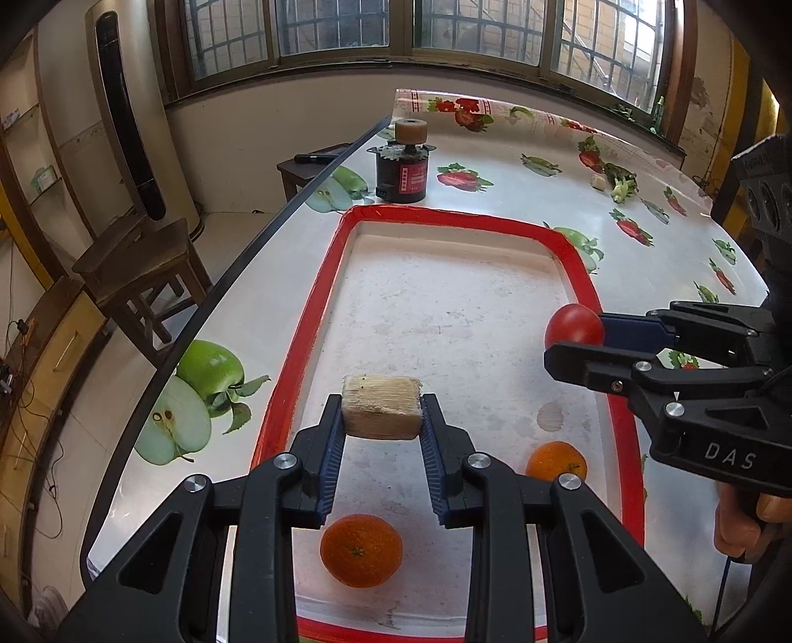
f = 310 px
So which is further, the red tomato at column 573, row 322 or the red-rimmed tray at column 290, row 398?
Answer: My answer is the red-rimmed tray.
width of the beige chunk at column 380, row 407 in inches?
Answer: 1.1 in, roughly.
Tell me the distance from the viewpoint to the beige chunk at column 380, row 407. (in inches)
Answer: 4.2 in from the camera.
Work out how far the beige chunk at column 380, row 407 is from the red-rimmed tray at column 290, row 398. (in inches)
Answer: The distance is about 2.9 in.
